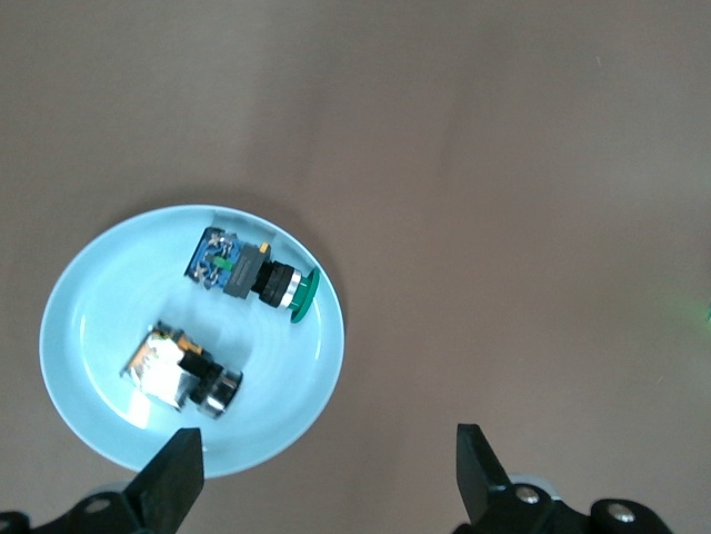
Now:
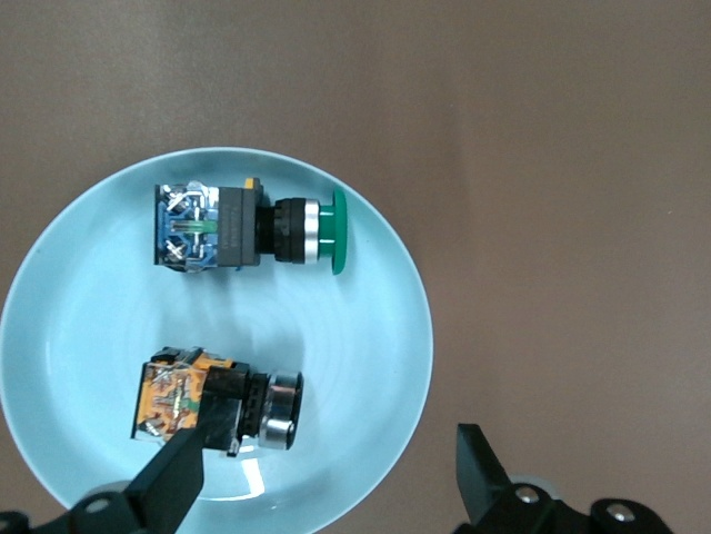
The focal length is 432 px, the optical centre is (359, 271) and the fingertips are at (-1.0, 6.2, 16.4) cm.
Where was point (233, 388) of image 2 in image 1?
[197, 369]
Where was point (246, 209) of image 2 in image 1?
[256, 264]
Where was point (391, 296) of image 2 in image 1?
[320, 346]
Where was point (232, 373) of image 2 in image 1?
[200, 358]
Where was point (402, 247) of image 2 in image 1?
[341, 321]
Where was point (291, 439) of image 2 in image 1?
[220, 415]
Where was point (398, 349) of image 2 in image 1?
[310, 379]
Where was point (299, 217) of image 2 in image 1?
[286, 280]
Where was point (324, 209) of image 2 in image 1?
[303, 281]
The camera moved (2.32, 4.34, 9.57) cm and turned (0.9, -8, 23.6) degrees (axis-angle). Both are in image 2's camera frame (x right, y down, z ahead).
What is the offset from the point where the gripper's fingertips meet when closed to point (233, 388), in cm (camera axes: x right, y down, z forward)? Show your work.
Match in image 1: (197, 369)
Lens distortion: small
Corrected for the turn = (197, 369) rotated by (-0.9, 8, -23.6) degrees = (312, 416)
Shift in x = 312 - 233 = 79 px
Pixels from centre = 312 - 359 = -47 px
Depth = (focal length * move right - pixels from centre * move ahead) / shift = (432 * 2.32 - (-47) * 9.57) / 79 = (1002.24 - (-449.79)) / 79 = 1452.03 / 79 = 18.4 cm
Right of the camera = (x - centre x) * depth / focal length = (233 - 359) * 18.4 / 432 = -5.4 cm
Down from the camera = (y - centre y) * depth / focal length = (388 - 271) * 18.4 / 432 = 5.0 cm
From the fingertips = (right, down, depth) - fingertips = (-5.4, 5.0, 18.4) - (-1.0, 6.2, 16.4) = (-4.4, -1.2, 2.0) cm
Between the fingers? no
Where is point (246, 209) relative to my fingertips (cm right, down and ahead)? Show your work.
Match in image 1: (256, 264)
Lens distortion: small
Corrected for the turn = (256, 264) rotated by (-0.9, 8, -23.6) degrees = (323, 300)
Shift in y = 300 - 209 = 91 px
Pixels from centre = 300 - 271 = 29 px
Depth = (focal length * move down - pixels from centre * move ahead) / shift = (432 * 4.34 - 29 * 9.57) / 91 = (1874.88 - 277.53) / 91 = 1597.35 / 91 = 17.6 cm
Right of the camera = (x - centre x) * depth / focal length = (246 - 359) * 17.6 / 432 = -4.6 cm
Down from the camera = (y - centre y) * depth / focal length = (209 - 271) * 17.6 / 432 = -2.5 cm
From the fingertips = (right, down, depth) - fingertips = (-4.6, -2.5, 17.6) - (-1.0, 6.2, 16.4) = (-3.6, -8.7, 1.2) cm
Between the fingers? no
